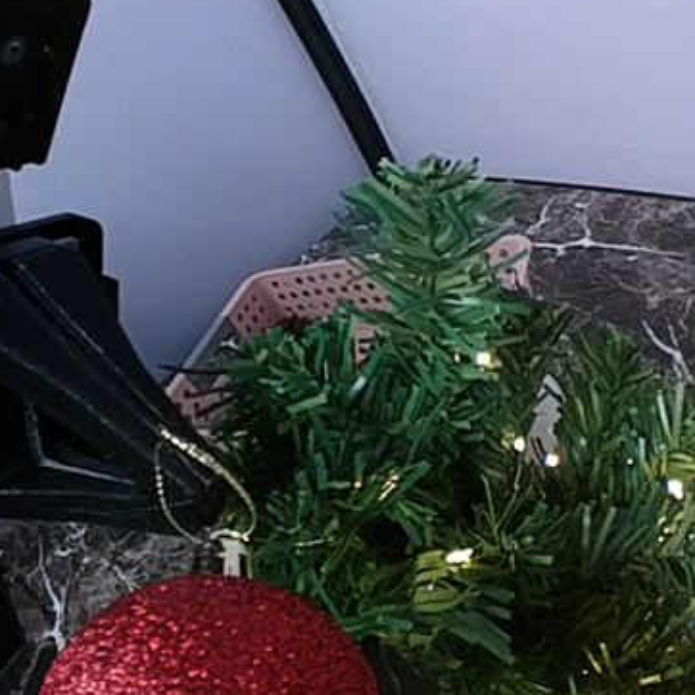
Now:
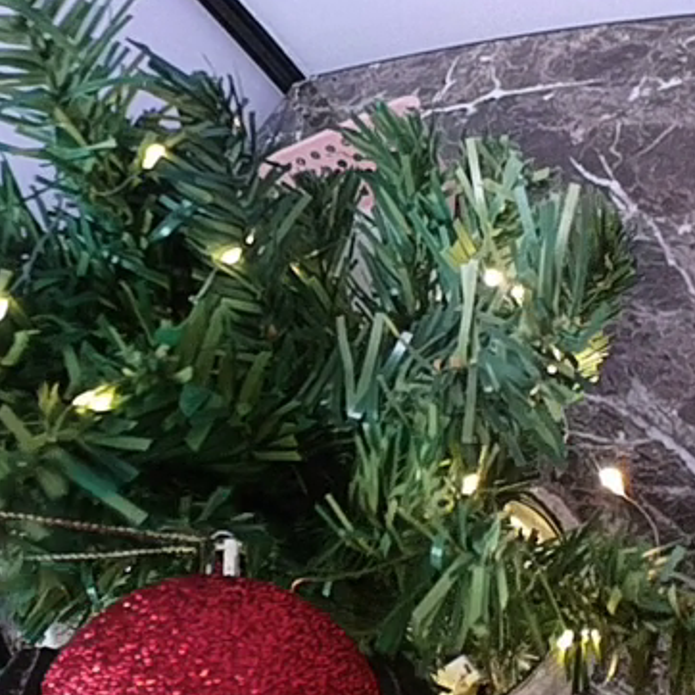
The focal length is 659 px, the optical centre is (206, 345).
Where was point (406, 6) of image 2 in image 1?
[516, 136]
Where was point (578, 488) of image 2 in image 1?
hidden
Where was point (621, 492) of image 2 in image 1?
hidden
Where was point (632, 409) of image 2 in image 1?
hidden
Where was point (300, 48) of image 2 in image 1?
[404, 145]
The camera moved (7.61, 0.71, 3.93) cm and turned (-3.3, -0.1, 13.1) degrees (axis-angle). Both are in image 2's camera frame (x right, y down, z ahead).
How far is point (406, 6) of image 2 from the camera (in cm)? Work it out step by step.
In image 1: (516, 136)
Lens distortion: too large to triangulate
Depth by eye ≈ 60.9 cm
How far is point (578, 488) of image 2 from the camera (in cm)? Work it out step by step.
In image 1: hidden, so can't triangulate
Depth by eye ≈ 27.1 cm
